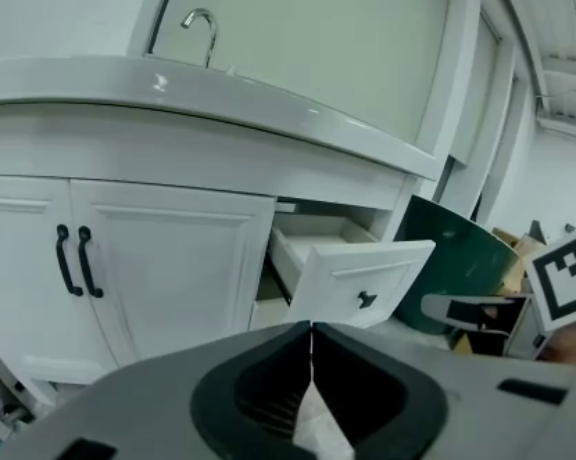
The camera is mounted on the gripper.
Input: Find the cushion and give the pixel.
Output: Not in the image
